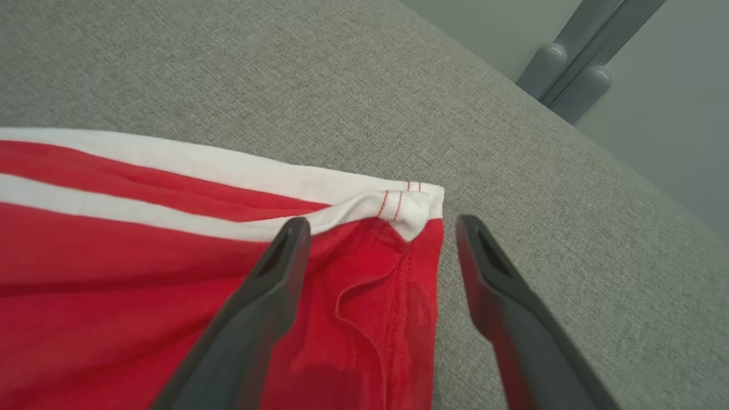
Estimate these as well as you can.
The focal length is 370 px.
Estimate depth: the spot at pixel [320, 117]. 18.0 centimeters
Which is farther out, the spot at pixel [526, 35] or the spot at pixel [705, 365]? the spot at pixel [526, 35]
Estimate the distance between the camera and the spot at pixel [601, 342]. 16.0 centimeters
